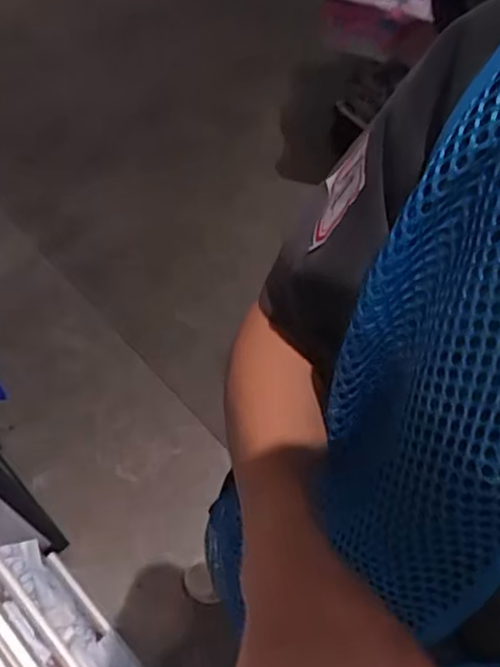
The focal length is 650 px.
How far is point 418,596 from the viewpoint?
0.322 metres

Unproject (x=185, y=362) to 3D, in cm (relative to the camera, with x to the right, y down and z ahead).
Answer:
(-16.4, 7.3, 166.0)

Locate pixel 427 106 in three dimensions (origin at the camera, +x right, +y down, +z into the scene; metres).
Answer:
(0.078, -0.100, 0.285)

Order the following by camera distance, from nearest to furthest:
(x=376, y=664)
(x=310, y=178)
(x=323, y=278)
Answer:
(x=376, y=664) < (x=323, y=278) < (x=310, y=178)

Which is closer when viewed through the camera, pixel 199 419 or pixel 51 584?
pixel 51 584

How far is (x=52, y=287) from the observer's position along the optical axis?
5.825 feet

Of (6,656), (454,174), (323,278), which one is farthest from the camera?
(6,656)

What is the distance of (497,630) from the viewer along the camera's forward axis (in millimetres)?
281

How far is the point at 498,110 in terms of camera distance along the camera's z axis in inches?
9.63

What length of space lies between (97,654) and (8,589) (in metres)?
0.181

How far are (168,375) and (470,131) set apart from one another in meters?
1.434

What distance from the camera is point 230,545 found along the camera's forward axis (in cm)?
59.0

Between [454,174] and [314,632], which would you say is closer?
[314,632]

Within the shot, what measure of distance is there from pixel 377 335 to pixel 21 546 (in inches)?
38.27

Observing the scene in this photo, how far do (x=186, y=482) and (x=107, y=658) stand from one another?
55.1cm

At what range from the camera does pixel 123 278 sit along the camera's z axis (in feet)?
5.273

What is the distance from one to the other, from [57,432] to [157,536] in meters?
0.340

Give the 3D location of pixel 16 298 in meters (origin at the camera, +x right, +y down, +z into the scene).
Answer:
(-0.603, -0.090, 1.690)

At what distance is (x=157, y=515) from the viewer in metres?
1.533

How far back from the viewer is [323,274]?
327 millimetres

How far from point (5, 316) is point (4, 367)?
0.509 ft

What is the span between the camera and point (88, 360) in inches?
62.85
